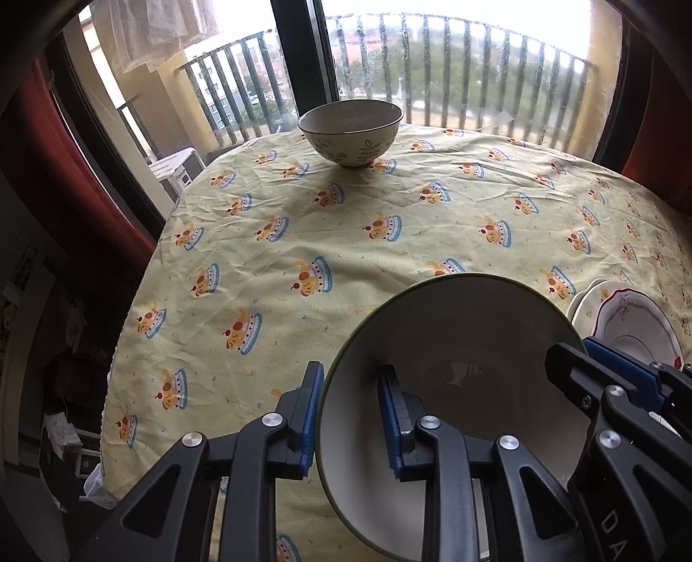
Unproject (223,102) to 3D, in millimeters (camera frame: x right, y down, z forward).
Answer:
(-1052, -1688, 1578)

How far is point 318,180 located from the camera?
11.83 inches

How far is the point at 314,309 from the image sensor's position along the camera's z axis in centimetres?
21.3

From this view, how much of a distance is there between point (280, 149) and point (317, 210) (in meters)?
0.187

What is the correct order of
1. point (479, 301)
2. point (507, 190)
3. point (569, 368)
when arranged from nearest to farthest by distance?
point (569, 368)
point (479, 301)
point (507, 190)

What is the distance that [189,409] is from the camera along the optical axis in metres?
0.182

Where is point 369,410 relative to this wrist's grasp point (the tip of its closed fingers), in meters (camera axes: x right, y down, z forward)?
(0.009, 0.011, -0.024)

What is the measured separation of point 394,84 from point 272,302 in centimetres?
200.5

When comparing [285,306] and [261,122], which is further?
[261,122]

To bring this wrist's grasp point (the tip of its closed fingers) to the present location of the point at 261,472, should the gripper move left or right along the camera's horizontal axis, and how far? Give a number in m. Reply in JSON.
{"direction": "left", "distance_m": 0.022}

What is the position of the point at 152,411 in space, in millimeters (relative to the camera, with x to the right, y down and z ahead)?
(-177, 98, 178)

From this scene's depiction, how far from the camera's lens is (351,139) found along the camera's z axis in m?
0.237

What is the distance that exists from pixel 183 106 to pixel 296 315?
7.996ft

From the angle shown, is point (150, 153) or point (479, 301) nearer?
point (479, 301)

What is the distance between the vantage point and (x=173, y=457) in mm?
53

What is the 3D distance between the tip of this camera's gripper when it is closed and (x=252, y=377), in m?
0.099

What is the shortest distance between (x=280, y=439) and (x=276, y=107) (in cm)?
235.9

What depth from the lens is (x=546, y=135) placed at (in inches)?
54.44

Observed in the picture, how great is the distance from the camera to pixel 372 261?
8.96 inches

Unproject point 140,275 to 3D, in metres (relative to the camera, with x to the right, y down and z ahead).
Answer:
(-0.727, -0.096, 0.718)

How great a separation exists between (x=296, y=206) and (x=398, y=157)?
15.5 centimetres

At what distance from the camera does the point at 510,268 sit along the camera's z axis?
21.1 centimetres

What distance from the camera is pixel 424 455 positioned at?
0.220 ft

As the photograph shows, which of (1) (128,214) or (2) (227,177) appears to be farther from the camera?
(1) (128,214)

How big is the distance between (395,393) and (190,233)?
30.8 cm

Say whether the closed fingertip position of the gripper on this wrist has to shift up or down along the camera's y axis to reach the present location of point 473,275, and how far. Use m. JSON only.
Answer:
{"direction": "up", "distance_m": 0.047}

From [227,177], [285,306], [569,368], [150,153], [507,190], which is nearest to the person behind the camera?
[569,368]
